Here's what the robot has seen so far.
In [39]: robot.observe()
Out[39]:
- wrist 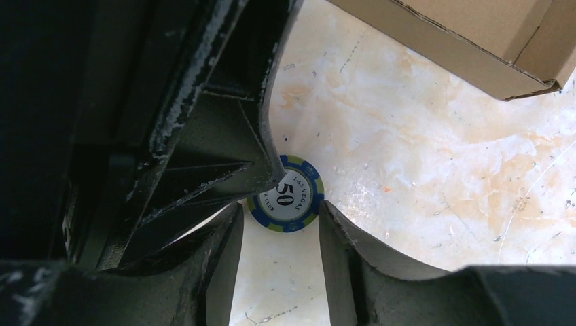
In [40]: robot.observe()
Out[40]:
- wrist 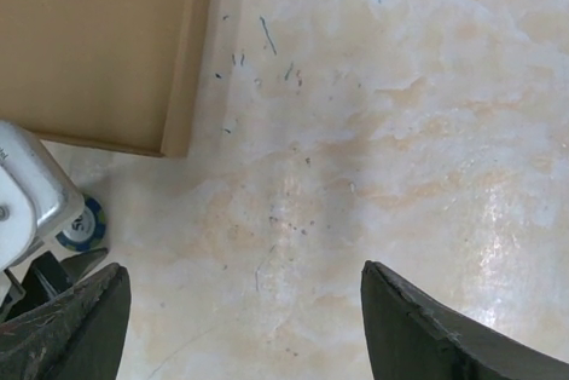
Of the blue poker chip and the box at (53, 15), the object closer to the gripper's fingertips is the blue poker chip.
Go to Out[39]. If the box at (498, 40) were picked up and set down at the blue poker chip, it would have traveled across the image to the left.
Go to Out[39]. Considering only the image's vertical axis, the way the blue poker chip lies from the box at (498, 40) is down.
